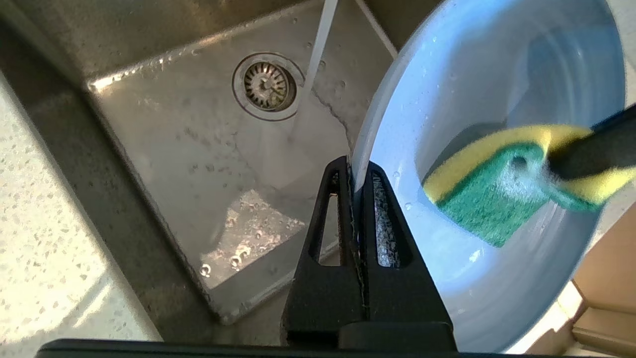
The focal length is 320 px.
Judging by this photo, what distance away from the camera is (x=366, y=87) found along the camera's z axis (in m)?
0.547

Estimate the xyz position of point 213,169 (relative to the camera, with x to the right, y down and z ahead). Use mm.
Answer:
(-150, -18, 464)

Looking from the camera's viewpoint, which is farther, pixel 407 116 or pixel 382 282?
pixel 407 116

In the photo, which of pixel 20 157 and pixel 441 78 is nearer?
pixel 441 78

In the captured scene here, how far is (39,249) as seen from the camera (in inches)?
8.43

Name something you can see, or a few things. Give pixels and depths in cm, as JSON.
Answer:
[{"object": "drain", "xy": [268, 85], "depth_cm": 51.8}]

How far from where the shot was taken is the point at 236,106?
0.495 metres

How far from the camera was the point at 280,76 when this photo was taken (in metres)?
0.525

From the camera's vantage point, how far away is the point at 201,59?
49.5cm

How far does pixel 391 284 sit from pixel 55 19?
0.417 m

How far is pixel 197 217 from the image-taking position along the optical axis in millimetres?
441

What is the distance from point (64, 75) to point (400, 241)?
1.491ft

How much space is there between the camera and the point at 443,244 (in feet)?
0.603

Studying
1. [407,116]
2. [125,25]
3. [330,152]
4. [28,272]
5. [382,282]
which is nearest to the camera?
[382,282]

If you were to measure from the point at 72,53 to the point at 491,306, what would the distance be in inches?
19.07

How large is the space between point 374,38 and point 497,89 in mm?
438

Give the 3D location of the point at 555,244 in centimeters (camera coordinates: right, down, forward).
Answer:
(15.3, 4.0, 20.6)

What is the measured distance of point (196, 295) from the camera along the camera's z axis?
41.1 centimetres
